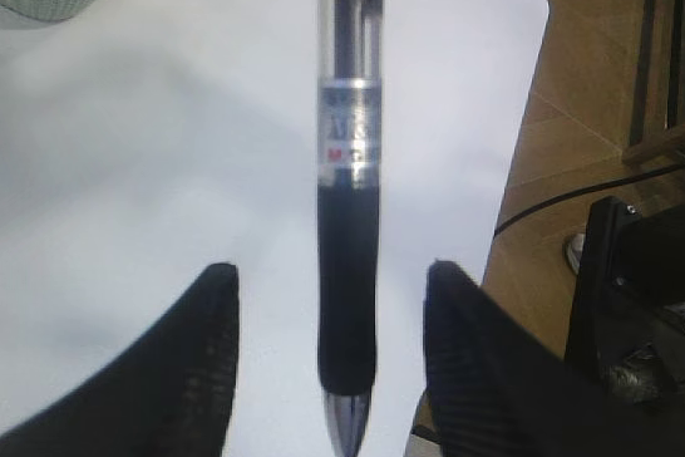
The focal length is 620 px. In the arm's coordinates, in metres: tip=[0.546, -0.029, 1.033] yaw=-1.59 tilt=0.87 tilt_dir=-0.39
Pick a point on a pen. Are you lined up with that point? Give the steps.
Pen: at (348, 240)
Spot straight below the gripper: (333, 307)
Error right in the image ≈ -0.008 m, ignoring height (the point only appears right of the landing spot because of the viewpoint)
Error up in the image ≈ 0.007 m
Image right, in the arm's axes = (cos(yaw), sin(yaw)) = (cos(-1.59), sin(-1.59)) = (-0.019, -1.000)
Image up, in the arm's axes = (-sin(yaw), cos(yaw)) = (1.000, -0.019)
Move = error right · image right + error up · image up = -0.008 · (-0.019, -1.000) + 0.007 · (1.000, -0.019) = (0.007, 0.008) m
New position = tip + move = (0.546, -0.029) + (0.007, 0.008) = (0.553, -0.021) m
Distance to move = √(0.007² + 0.008²) = 0.011 m
Lined up (within 0.02 m)? 0.011 < 0.02, so yes
